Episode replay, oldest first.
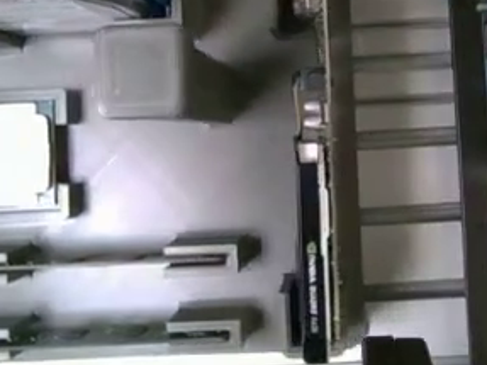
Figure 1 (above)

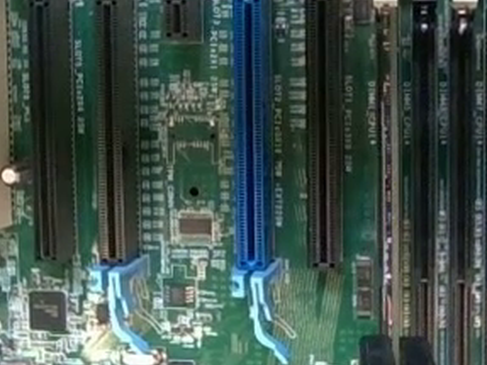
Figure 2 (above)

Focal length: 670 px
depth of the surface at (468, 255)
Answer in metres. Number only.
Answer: 0.186
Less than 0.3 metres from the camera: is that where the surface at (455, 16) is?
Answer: yes
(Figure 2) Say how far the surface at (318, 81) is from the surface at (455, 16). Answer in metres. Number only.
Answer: 0.042
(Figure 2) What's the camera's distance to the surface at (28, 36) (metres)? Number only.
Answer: 0.200
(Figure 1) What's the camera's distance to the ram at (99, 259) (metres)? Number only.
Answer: 0.360
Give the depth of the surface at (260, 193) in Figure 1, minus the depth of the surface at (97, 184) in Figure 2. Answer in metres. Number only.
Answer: 0.139
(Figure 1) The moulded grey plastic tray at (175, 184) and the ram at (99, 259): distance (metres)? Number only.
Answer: 0.054
